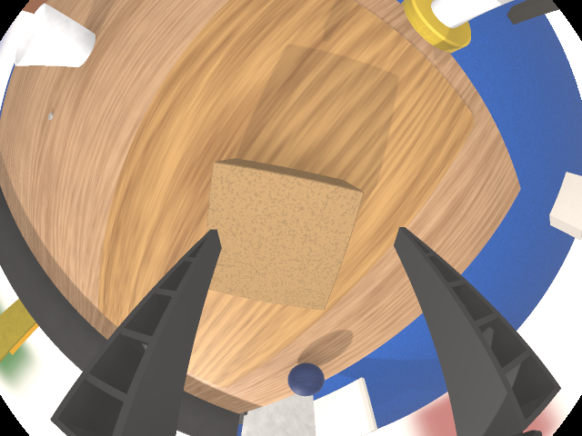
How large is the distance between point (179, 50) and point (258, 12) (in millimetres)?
90

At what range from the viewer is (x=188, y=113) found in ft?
0.56

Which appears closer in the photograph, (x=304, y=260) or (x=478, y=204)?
(x=304, y=260)

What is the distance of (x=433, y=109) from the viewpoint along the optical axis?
0.17 meters

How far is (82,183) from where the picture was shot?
0.629 ft

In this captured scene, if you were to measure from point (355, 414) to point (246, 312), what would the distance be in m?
2.12

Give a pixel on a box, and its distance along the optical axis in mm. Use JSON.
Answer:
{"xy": [279, 232], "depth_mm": 147}

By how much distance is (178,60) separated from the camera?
6.02 inches

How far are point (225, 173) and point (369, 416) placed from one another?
7.212 feet

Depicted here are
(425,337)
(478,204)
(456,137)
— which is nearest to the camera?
(456,137)

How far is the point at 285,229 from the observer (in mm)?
146

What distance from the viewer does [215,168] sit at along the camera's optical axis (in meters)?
0.13

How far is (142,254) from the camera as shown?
221mm

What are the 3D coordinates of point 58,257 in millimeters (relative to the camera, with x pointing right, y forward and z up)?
(-466, 233, -79)

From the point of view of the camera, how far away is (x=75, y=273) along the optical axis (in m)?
0.24

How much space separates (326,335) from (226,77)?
1.088 feet

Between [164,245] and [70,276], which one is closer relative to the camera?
[164,245]

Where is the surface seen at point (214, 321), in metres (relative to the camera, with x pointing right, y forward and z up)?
(-0.104, 0.251, -0.140)

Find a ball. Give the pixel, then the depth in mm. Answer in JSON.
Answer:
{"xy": [306, 379], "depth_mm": 240}
